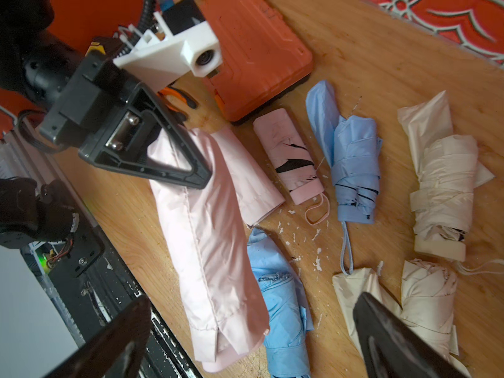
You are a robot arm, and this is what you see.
If the jaws kept going straight ahead, would they pass within 5 cm of the smooth pale pink sleeve seen at (208, 235)? True or false? Answer: true
How far forward until the jaws are level with the pink umbrella seen at (285, 156), in centimetres? Tell me briefly. Answer: 27.6 cm or so.
how far in front of the tool tip is the smooth pale pink sleeve seen at (208, 235), along the approach
Answer in centimetres. Tell me briefly. Answer: 6.3 cm more.
